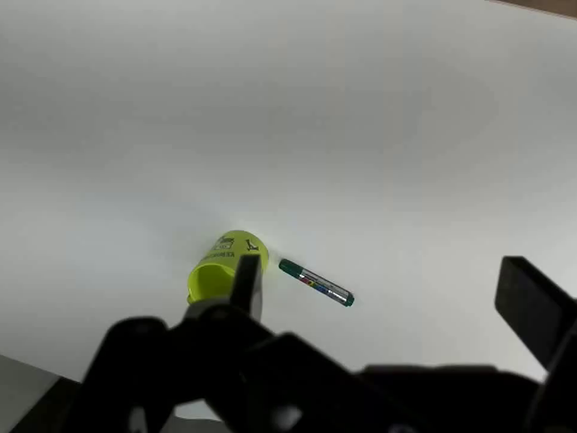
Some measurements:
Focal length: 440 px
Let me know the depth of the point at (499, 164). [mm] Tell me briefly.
I'd estimate 515mm.

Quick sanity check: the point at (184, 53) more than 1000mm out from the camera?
no

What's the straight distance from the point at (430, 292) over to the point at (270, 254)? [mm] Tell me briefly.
Looks like 233mm.

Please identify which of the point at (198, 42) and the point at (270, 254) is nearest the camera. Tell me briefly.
Going with the point at (198, 42).

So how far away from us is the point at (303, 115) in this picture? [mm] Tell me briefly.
I'd estimate 548mm.

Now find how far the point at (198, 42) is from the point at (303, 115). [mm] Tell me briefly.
Close to 155mm.

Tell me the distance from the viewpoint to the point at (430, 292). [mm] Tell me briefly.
About 611mm.

